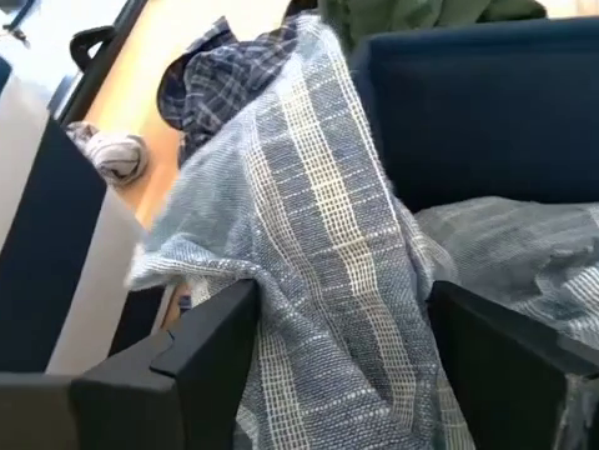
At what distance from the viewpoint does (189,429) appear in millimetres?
66

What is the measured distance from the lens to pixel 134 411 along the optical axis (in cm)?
5.1

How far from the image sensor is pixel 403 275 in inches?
3.76

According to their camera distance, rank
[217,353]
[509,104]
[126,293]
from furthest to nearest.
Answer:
1. [126,293]
2. [509,104]
3. [217,353]

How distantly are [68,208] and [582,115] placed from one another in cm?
25.8

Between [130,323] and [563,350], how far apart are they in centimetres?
31.6

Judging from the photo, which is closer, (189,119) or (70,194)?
(70,194)

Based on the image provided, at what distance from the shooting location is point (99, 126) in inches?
21.30

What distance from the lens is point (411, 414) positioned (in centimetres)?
9.1

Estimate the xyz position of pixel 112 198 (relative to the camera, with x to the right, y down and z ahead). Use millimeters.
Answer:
(-131, -19, 280)

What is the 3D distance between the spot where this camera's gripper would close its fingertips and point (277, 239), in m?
0.02

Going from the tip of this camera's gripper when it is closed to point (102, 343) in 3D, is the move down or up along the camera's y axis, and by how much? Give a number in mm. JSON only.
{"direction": "down", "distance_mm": 64}

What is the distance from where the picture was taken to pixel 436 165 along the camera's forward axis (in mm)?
189

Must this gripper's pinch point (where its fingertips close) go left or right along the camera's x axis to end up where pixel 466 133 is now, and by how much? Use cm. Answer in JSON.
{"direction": "right", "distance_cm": 6.2}

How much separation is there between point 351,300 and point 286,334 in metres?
0.02

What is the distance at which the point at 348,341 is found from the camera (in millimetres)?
100

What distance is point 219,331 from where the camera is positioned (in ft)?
0.26

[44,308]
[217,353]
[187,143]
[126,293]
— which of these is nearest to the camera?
[217,353]

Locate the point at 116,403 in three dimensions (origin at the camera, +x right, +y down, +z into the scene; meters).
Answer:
(-0.022, 0.021, 0.048)

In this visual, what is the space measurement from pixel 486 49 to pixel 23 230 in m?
0.22

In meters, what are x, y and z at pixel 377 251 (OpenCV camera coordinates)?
(0.019, 0.006, 0.098)

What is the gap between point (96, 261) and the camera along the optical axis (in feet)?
0.87

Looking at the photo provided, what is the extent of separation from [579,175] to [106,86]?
1.953 ft

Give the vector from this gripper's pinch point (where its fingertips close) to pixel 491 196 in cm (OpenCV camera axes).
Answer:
(8.3, -3.3, 8.4)

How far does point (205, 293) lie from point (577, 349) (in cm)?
8.4

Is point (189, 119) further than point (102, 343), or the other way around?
point (189, 119)

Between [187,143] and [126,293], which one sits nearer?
[126,293]
